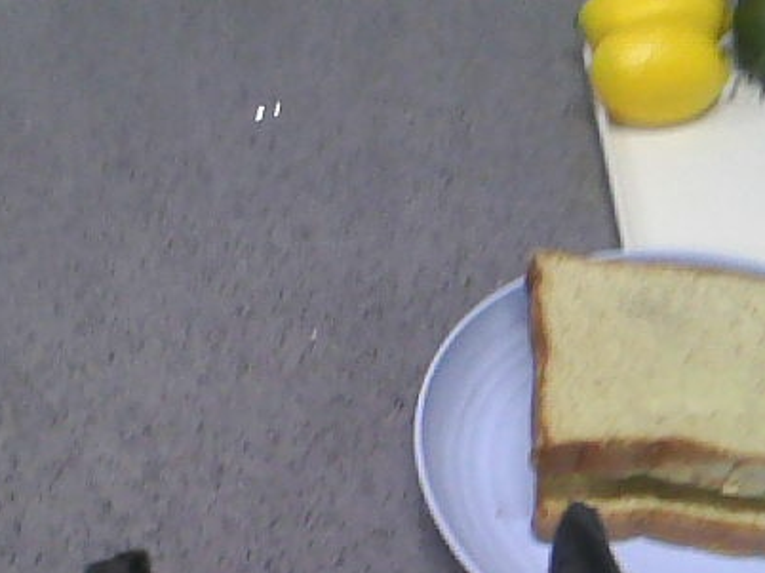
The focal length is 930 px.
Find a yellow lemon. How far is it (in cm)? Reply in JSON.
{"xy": [653, 73], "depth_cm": 51.5}
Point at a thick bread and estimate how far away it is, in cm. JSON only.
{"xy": [735, 383], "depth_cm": 34.9}
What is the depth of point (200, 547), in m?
0.382
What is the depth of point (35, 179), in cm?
55.6
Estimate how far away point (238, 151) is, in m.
0.562
